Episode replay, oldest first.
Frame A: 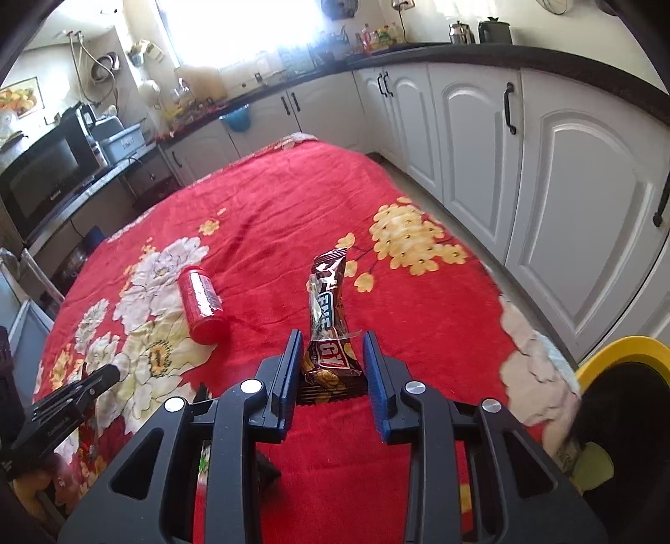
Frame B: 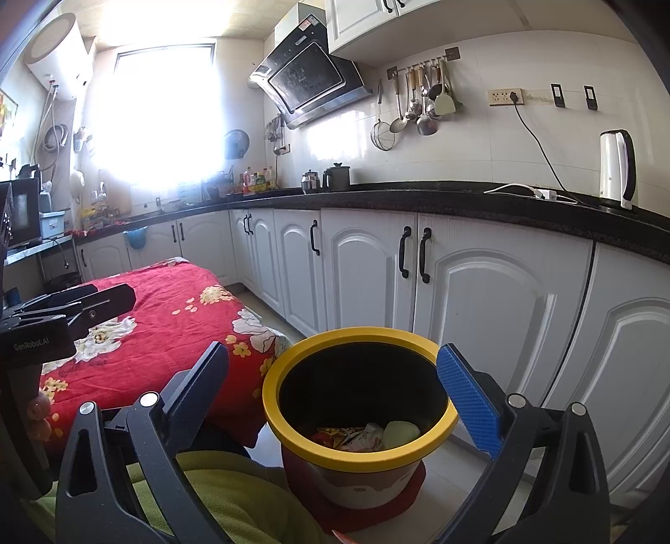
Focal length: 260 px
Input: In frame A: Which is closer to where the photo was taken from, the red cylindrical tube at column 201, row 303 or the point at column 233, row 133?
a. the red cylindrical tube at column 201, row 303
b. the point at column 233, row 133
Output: a
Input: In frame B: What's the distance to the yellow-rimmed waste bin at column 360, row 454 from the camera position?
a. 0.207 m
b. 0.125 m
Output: a
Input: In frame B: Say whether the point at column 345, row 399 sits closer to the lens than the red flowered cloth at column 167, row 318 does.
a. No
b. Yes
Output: a
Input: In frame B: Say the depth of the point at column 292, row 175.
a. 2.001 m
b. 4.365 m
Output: a
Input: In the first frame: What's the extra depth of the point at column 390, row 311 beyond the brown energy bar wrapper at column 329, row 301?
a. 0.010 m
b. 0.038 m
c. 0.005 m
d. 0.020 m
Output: b
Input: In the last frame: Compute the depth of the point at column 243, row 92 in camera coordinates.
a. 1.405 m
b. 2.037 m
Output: b
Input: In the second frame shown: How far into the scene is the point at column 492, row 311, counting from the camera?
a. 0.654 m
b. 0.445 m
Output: b
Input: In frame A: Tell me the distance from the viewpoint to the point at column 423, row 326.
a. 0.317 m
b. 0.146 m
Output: b
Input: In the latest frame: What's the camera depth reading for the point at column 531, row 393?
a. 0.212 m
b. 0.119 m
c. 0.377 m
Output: c
